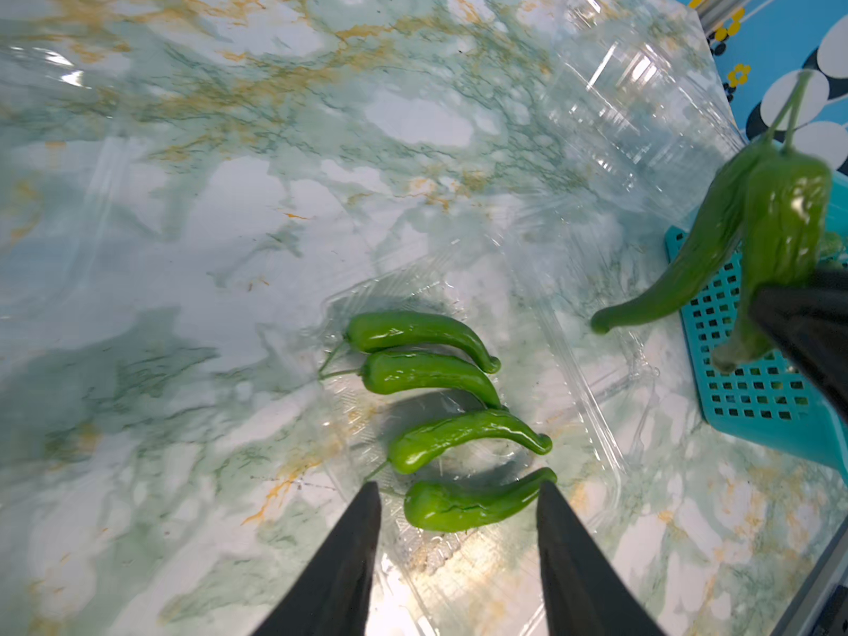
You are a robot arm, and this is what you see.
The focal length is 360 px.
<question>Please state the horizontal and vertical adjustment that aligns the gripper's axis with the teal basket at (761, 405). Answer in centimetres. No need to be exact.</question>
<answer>25 cm to the right, then 12 cm down</answer>
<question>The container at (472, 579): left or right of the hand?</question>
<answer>right</answer>
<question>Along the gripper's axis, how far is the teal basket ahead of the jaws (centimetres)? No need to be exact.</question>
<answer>approx. 16 cm</answer>
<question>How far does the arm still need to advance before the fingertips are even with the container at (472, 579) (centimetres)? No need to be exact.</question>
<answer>approx. 6 cm</answer>
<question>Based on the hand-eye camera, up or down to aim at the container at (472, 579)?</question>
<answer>down</answer>
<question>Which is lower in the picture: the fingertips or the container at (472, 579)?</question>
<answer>the container at (472, 579)</answer>
